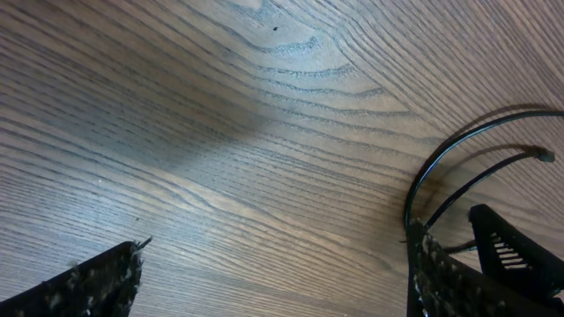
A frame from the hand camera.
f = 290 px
Operator: Estimate the distance from the camera to the spot at pixel (x=359, y=52). (in m) Reply in plain English.
Robot: Looks like 0.185 m.
Operator: How far is the spot at pixel (x=375, y=45) beyond the spot at pixel (x=37, y=62) as seen from the camera in m? Reply in plain English.
Robot: 0.042 m behind.
Operator: Can you tell how far the spot at pixel (x=445, y=112) is from the camera in m? Reply in plain English.
Robot: I'd estimate 0.224 m.
Operator: The spot at pixel (x=35, y=216): more than 0.1 m from the lens or not? Answer yes or no.
Robot: yes
Operator: Depth-wise, which is further back, the spot at pixel (x=117, y=147) or the spot at pixel (x=131, y=266)? Reply in plain English.
Robot: I think the spot at pixel (x=117, y=147).
Operator: I want to know how far the spot at pixel (x=131, y=266) is from the spot at pixel (x=359, y=52). (in m) Reply in plain English.
Robot: roughly 0.171 m
